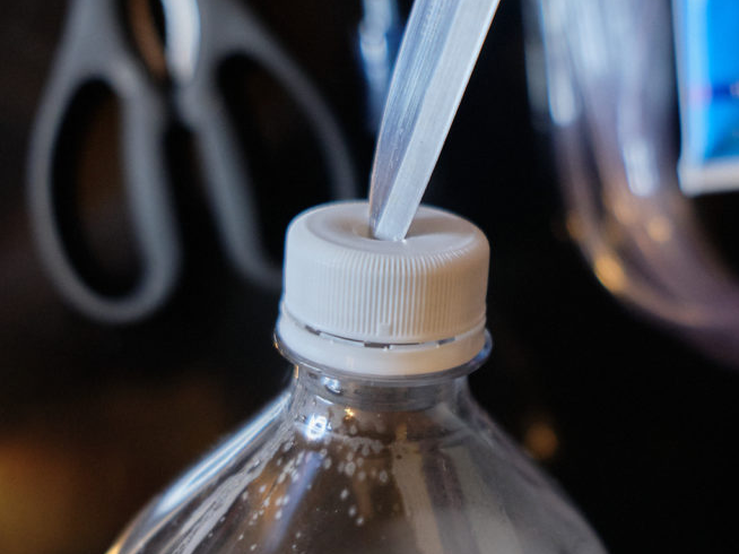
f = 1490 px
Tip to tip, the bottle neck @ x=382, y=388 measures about 2.8 centimetres.
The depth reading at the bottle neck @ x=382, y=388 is 23.9 centimetres.
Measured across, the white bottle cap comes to 2.9 centimetres.
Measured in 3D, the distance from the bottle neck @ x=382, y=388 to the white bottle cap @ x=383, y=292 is 3.3 centimetres.
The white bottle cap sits 20.9 centimetres from the camera.
